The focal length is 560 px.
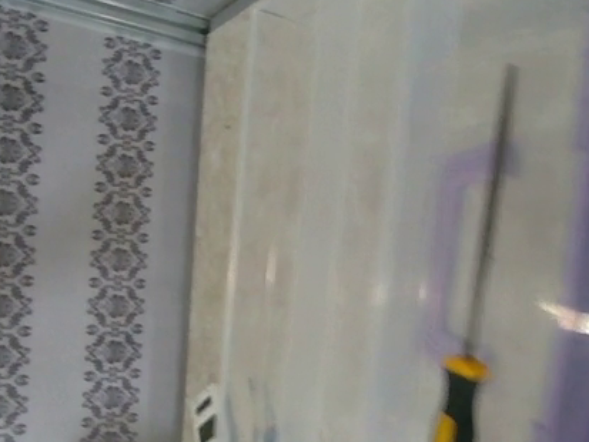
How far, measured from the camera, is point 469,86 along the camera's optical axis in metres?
0.326

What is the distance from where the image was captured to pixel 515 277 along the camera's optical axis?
28.6 centimetres

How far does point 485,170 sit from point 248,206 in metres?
0.299

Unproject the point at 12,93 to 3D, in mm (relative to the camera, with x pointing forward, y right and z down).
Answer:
(667, -319, -144)

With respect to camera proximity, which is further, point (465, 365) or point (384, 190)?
point (384, 190)

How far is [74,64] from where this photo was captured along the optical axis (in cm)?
70.0

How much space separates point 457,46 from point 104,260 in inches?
20.86

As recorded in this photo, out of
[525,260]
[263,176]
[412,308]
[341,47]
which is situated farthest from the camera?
[263,176]

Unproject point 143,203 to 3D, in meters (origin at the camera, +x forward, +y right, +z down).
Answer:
(0.741, -0.194, -0.022)

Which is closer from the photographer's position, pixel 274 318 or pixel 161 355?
pixel 274 318

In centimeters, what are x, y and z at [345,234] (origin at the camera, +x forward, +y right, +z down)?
(42.2, 3.9, 1.1)

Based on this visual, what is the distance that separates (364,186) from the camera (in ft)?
1.338

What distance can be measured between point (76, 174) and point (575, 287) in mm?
603

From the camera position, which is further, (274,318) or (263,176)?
(263,176)

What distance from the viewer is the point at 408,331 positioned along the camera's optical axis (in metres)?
0.354

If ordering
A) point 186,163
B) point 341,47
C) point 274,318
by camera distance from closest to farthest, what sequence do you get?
1. point 341,47
2. point 274,318
3. point 186,163

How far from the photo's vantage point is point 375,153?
1.309ft

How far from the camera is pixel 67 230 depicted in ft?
2.287

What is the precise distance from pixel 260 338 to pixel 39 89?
15.83 inches

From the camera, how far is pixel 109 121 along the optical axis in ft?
2.363

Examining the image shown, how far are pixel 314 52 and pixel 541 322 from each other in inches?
12.00

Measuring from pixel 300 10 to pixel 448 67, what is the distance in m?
0.207

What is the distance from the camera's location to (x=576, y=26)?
27.0cm
